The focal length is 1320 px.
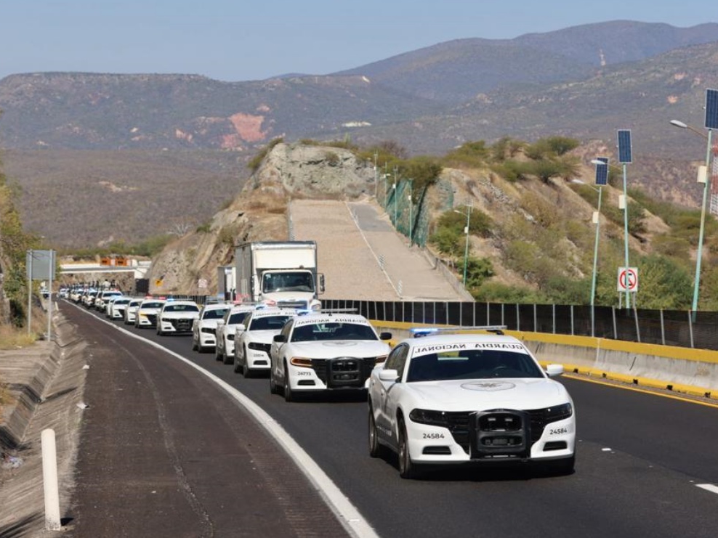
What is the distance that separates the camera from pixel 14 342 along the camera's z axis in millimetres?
40952

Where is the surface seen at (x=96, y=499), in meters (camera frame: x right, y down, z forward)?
(-2.44, 2.14, 12.19)

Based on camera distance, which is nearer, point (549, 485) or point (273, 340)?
point (549, 485)

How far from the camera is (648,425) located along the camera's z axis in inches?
713

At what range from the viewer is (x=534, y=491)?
487 inches

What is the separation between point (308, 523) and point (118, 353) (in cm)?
2898

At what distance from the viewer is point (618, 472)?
1363 centimetres

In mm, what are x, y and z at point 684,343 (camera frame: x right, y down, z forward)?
(6695, 1542, 27230)

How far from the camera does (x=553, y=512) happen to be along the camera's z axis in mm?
11167

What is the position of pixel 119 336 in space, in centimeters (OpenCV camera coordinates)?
(-1018, 287, 5575)

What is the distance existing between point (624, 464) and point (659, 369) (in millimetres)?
11696

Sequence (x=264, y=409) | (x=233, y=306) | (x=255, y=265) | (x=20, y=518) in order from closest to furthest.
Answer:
(x=20, y=518) < (x=264, y=409) < (x=233, y=306) < (x=255, y=265)

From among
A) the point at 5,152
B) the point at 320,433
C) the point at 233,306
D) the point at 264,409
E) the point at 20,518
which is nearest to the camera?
the point at 20,518

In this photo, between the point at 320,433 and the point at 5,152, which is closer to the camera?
the point at 320,433

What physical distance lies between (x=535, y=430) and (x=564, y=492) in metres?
0.71

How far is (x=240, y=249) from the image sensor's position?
50.4 m

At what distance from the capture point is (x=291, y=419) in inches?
762

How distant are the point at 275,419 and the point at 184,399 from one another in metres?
3.89

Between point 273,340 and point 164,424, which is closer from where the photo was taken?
point 164,424

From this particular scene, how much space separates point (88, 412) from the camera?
20515 mm

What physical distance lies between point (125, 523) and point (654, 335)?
19.9 metres

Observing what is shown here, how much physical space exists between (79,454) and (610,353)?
15624mm

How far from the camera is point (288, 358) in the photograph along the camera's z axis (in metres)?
22.4
